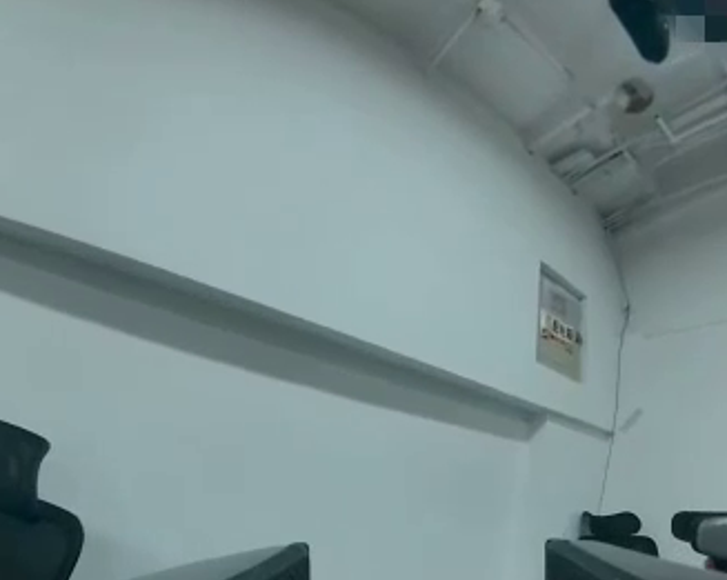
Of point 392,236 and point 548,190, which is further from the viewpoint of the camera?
point 548,190

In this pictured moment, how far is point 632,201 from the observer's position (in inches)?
77.24

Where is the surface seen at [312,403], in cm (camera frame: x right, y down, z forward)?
(-16.9, 34.8, 101.8)

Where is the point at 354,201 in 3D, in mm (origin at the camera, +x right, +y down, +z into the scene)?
(-33, -301, 1179)

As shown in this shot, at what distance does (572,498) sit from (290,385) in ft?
4.773

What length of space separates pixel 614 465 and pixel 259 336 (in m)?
1.926

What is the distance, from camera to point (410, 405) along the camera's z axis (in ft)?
3.765

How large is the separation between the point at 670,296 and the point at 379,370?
1881 mm

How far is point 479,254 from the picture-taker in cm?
136.0

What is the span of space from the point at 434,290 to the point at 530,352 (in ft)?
1.784

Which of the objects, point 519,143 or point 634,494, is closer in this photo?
point 634,494

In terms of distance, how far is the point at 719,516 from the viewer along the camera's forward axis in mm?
96

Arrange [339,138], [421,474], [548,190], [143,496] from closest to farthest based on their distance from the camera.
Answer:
[143,496] → [421,474] → [339,138] → [548,190]

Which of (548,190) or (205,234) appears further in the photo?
(548,190)

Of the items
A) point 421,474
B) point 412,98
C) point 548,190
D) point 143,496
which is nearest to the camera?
point 143,496

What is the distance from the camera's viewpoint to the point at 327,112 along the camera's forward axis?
1271 mm

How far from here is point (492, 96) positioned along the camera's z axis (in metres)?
1.788

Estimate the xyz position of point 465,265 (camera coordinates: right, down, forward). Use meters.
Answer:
(0.396, -0.107, 1.305)

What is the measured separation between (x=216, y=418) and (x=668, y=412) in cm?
211.2

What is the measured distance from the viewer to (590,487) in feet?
4.212

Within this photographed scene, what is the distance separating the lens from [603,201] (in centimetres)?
203.4

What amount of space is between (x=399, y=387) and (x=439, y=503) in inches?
18.73

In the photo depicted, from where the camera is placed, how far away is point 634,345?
5.368 feet
